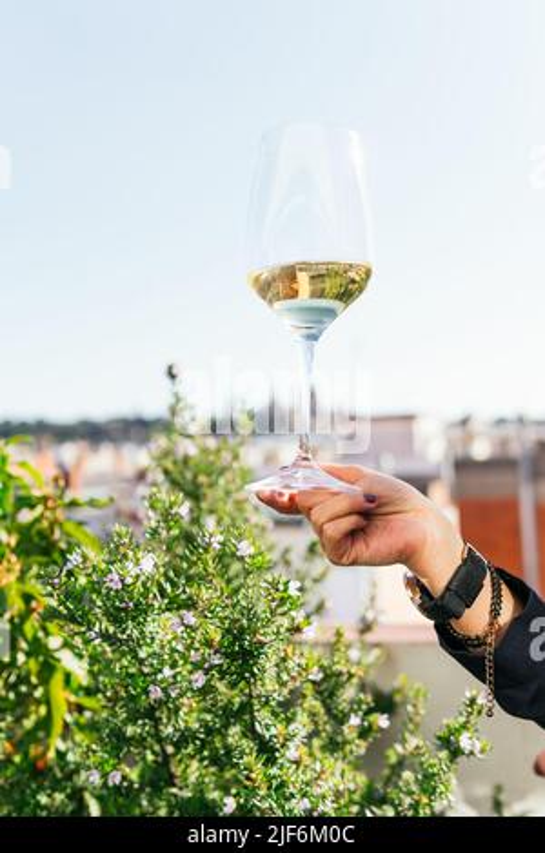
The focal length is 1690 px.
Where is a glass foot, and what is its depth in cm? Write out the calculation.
Position in the image: (300, 480)
Edge pixels: (249, 483), (360, 489)
Size in pixels = sqrt((360 - 249)**2 + (489 - 483)**2) = 111 px
Real size ~ 6.6 cm
Depth = focal length * real size / size in pixels = 1690 * 6.6 / 111 = 100.5 cm
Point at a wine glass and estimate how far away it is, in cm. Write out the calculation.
Position in the image: (309, 254)
Edge pixels: (298, 490), (313, 124)
Size in pixels = sqrt((313 - 298)**2 + (490 - 124)**2) = 366 px
Real size ~ 22.3 cm
Depth = focal length * real size / size in pixels = 1690 * 22.3 / 366 = 103.0 cm
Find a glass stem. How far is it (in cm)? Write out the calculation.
Position in the image: (306, 398)
Edge pixels: (304, 461), (307, 340)
Size in pixels = sqrt((307 - 304)**2 + (461 - 340)**2) = 121 px
Real size ~ 7.3 cm
Depth = focal length * real size / size in pixels = 1690 * 7.3 / 121 = 102.0 cm
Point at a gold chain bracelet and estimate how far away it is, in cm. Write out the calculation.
Position in the image: (487, 637)
Edge pixels: (487, 715), (491, 567)
Size in pixels = sqrt((491 - 487)**2 + (715 - 567)**2) = 148 px
Real size ~ 9.6 cm
Depth = focal length * real size / size in pixels = 1690 * 9.6 / 148 = 109.6 cm
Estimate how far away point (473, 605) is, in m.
1.077
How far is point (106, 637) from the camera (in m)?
1.264
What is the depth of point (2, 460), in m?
1.164
